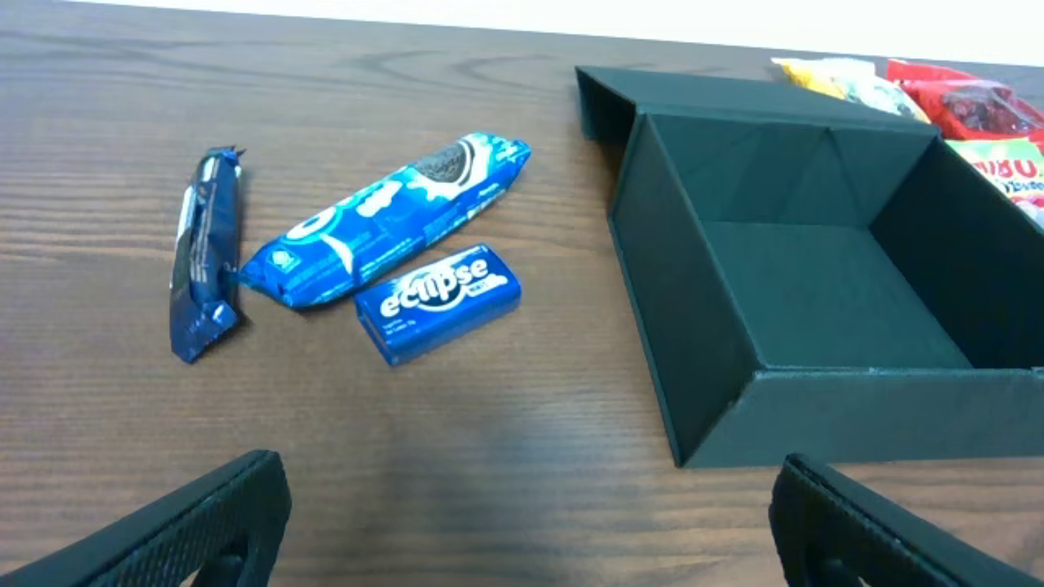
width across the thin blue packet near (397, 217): 4.3 centimeters
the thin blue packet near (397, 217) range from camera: 28.3 centimeters
